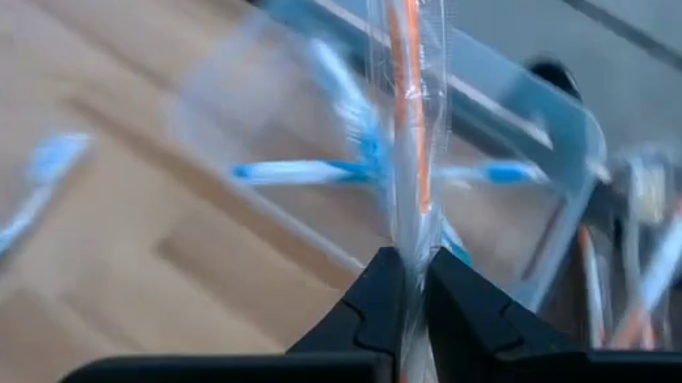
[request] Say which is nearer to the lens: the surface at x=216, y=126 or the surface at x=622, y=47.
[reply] The surface at x=216, y=126.
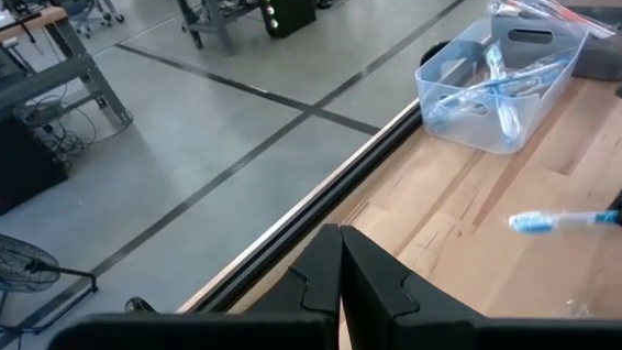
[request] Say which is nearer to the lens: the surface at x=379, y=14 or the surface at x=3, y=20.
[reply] The surface at x=3, y=20.
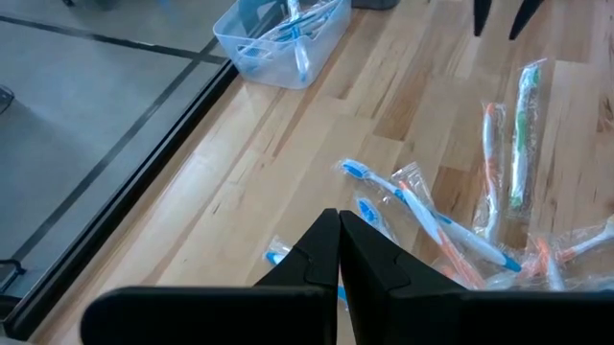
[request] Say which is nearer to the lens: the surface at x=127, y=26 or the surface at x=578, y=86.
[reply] The surface at x=578, y=86.
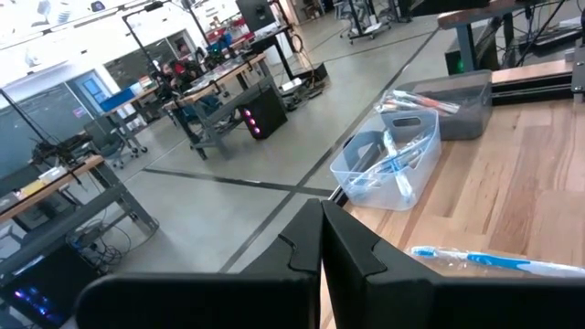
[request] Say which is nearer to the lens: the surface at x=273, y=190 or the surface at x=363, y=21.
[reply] The surface at x=273, y=190.
